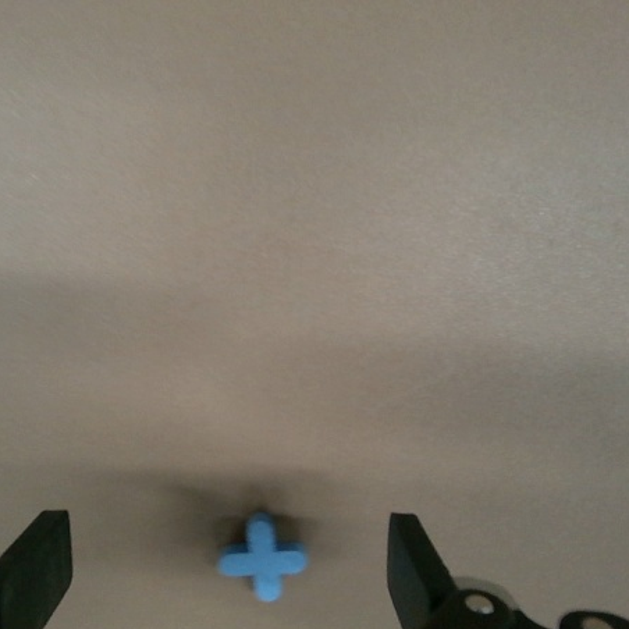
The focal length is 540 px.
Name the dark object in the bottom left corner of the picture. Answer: a gripper finger
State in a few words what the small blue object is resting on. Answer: a plain beige surface
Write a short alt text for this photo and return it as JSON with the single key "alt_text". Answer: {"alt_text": "A blue plus-shaped piece on a plain beige surface, between two dark gripper fingers"}
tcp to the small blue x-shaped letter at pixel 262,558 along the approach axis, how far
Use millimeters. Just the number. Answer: 19
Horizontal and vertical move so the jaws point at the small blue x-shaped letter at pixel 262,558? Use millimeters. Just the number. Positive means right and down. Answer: [+10, +14]
